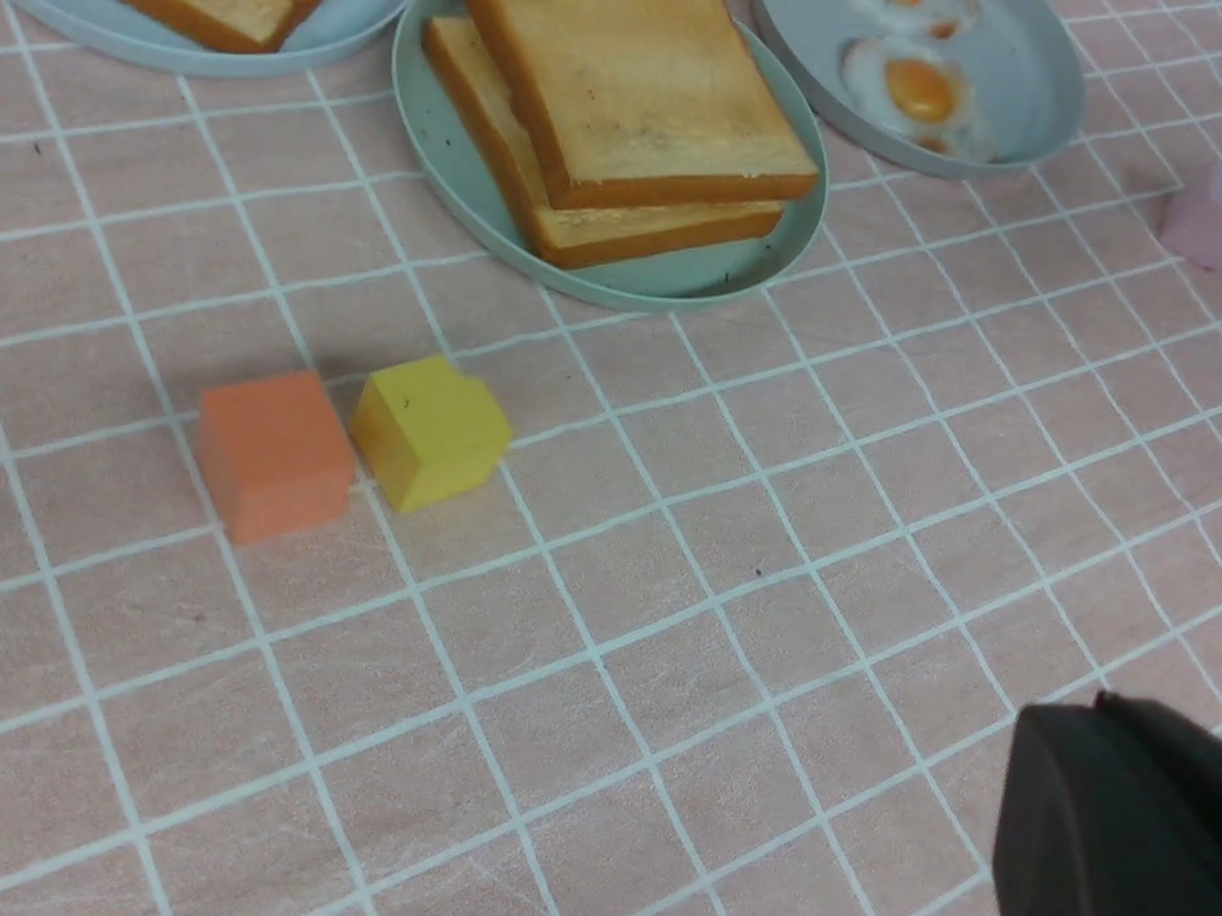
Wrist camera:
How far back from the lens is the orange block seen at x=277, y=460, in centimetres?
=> Estimated at 34.8 cm.
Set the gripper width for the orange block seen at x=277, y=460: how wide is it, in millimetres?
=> Just about 45 mm.
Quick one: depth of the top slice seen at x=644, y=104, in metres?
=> 0.459 m or so.
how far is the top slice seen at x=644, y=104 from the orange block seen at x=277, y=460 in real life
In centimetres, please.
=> 20.8 cm
